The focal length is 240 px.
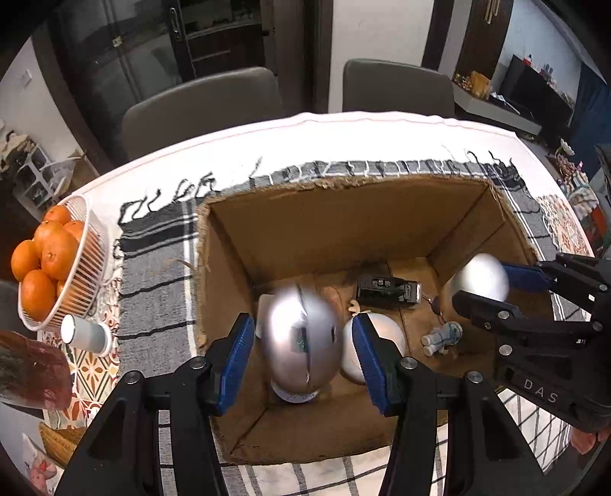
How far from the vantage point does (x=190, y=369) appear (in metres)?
0.071

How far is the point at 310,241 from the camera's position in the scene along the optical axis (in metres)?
0.194

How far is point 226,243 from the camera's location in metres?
0.163

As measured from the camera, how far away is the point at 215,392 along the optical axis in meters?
0.066

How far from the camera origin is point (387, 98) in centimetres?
46.2

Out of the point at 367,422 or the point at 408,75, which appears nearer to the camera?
the point at 367,422

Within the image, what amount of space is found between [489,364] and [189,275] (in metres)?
0.343

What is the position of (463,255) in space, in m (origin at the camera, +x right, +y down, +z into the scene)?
(0.169, -0.005, 0.207)

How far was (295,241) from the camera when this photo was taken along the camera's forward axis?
191mm

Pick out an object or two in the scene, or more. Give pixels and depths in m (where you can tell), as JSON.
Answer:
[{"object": "white round disc", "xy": [479, 279], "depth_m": 0.117}, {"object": "white cup", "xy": [84, 334]}, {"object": "open cardboard box", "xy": [328, 225], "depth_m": 0.177}, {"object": "small figurine", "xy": [443, 338], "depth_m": 0.205}]

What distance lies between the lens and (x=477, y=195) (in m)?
0.161

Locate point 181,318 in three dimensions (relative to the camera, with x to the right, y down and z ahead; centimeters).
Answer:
(-14.5, 7.0, 24.9)

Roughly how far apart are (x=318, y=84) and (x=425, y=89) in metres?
0.813

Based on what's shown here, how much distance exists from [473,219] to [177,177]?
0.439m

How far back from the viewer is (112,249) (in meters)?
0.294

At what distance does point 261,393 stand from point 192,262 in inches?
7.32

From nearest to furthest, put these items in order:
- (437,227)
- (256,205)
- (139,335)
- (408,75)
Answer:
(256,205), (437,227), (139,335), (408,75)

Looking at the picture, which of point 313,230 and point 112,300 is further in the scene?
point 112,300
